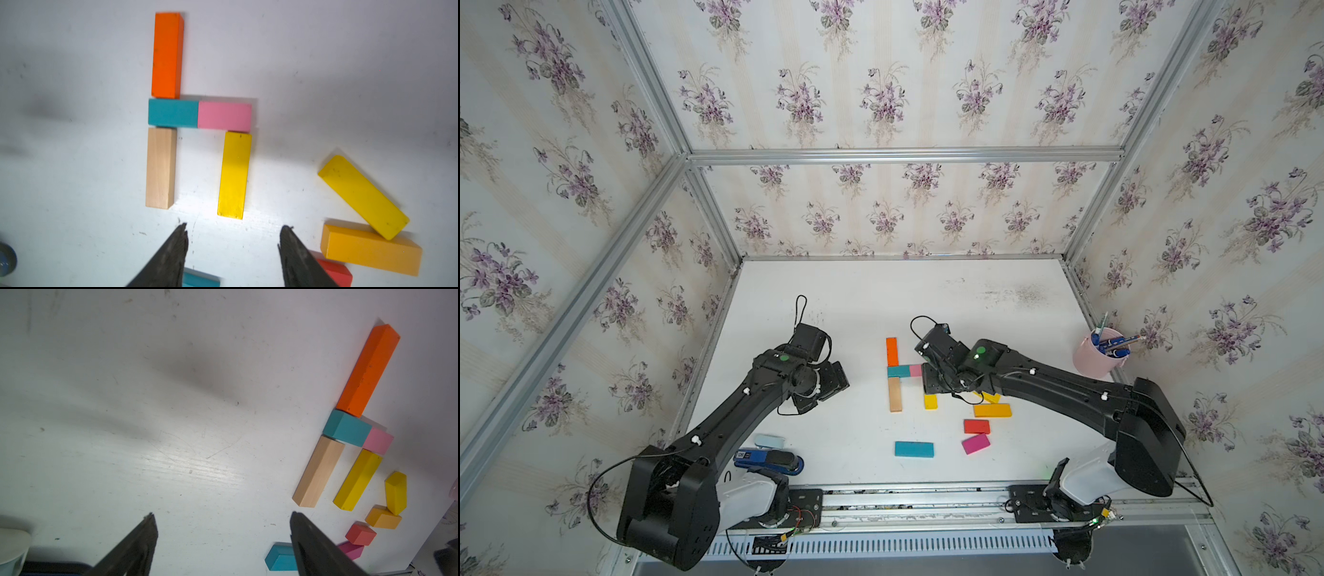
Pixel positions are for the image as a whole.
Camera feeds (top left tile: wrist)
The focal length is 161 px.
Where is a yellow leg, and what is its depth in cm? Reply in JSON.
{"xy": [234, 175], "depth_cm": 17.8}
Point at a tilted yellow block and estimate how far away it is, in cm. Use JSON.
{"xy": [363, 197], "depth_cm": 16.3}
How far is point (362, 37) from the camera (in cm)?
17.1
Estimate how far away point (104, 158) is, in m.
0.21
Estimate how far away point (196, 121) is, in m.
0.18
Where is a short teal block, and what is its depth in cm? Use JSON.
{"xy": [173, 113], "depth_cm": 18.1}
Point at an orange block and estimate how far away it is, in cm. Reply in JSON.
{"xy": [167, 54], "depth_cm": 17.9}
